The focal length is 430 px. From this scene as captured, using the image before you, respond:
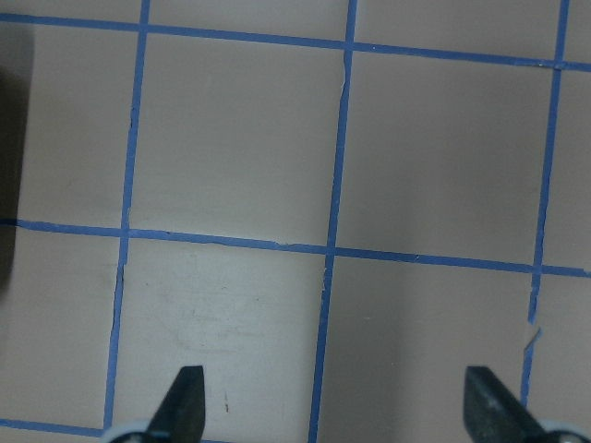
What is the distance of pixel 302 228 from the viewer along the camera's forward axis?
19.54 inches

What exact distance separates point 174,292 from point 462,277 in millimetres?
334

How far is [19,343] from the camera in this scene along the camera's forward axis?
1.633ft

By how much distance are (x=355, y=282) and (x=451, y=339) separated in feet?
0.421

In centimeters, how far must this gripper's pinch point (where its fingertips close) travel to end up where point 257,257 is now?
34.2

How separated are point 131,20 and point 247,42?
0.451ft

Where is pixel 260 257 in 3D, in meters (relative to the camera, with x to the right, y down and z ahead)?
(-0.043, 0.040, 0.497)

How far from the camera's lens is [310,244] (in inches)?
19.55

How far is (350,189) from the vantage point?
0.496 m

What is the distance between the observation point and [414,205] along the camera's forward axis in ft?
1.627

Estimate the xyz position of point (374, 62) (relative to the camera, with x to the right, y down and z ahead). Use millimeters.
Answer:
(88, -186, 495)

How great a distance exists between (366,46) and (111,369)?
0.478 metres

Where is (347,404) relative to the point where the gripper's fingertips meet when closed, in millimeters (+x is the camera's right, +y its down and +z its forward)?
(45, 153, 337)

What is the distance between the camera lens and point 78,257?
19.57 inches

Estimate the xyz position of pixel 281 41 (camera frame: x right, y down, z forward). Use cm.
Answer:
(-1.9, -21.1, 49.5)

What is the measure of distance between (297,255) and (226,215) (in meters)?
0.094

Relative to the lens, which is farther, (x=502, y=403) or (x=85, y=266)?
(x=85, y=266)

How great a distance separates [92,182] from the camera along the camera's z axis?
1.629 ft

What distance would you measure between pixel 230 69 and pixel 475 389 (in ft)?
1.468

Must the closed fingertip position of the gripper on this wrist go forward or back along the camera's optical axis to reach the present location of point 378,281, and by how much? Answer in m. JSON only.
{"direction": "forward", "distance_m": 0.336}

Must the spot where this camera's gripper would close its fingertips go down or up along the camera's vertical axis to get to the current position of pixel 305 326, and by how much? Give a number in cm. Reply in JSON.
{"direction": "down", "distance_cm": 6.2}

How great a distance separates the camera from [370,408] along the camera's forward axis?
49.7 cm

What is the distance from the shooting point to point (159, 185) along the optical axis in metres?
0.496

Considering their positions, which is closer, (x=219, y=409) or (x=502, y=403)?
(x=502, y=403)
